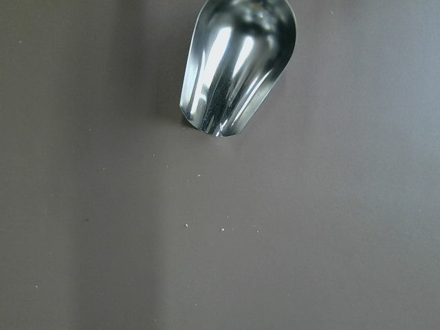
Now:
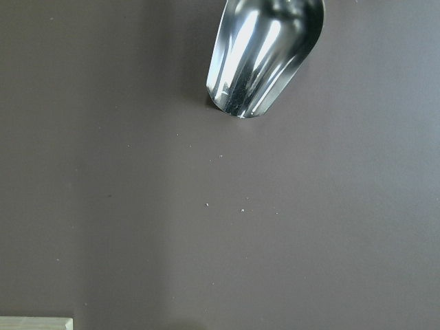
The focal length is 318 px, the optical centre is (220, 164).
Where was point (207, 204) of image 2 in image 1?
[186, 225]
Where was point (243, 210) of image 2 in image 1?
[223, 229]
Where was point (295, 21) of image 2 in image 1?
[269, 37]
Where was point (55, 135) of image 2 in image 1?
[27, 159]
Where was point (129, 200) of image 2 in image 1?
[106, 223]
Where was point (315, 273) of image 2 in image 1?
[300, 291]
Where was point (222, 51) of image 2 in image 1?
[195, 70]
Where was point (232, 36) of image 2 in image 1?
[204, 52]
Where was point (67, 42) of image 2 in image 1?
[37, 65]
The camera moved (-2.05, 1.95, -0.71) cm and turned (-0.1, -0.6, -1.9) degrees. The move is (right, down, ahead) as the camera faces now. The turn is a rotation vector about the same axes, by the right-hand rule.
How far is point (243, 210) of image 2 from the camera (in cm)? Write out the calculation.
In image 1: (223, 229)
Lens distortion: small
Corrected for the turn = (223, 229) rotated by (0.1, 0.6, 1.9) degrees = (224, 229)
Disparity in x = 224 − 243 = -19 px
Pixels from centre = 224 − 220 = 4 px
Depth = (focal length × move right − pixels from centre × move ahead) ÷ disparity = (318 × (-2.05) − 4 × (-0.71)) ÷ (-19) = (-651.9 − (-2.84)) ÷ (-19) = -649.06 ÷ (-19) = 34.2 cm
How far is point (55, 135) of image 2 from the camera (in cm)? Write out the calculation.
In image 1: (27, 159)
Lens distortion: small
Corrected for the turn = (27, 159) rotated by (0.1, 0.6, 1.9) degrees = (32, 152)
Disparity in x = 32 − 55 = -23 px
Pixels from centre = 32 − 220 = -188 px
Depth = (focal length × move right − pixels from centre × move ahead) ÷ disparity = (318 × (-2.05) − (-188) × (-0.71)) ÷ (-23) = (-651.9 − 133.48) ÷ (-23) = -785.38 ÷ (-23) = 34.1 cm
